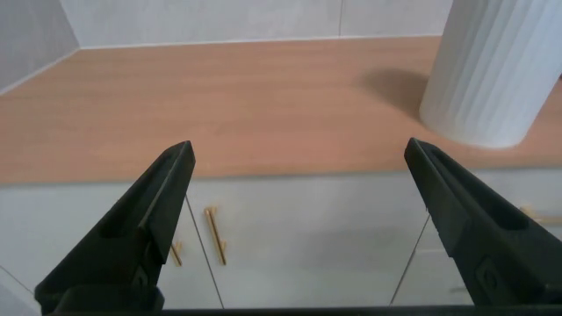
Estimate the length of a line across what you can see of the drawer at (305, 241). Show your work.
Physical size ≈ 36.0 cm
Opposite edges: (203, 245), (417, 238)
Size in pixels = √((417 - 203)² + (245 - 238)²) = 214 px
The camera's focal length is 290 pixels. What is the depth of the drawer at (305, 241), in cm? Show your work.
Distance from the camera = focal length × physical size / size in pixels = 290 × 36.0 / 214 = 48.8 cm
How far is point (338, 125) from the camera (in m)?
0.418
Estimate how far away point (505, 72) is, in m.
0.310
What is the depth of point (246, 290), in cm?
60.1
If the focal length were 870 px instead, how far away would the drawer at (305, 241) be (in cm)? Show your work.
Distance from the camera = focal length × physical size / size in pixels = 870 × 36.0 / 214 = 146.4 cm
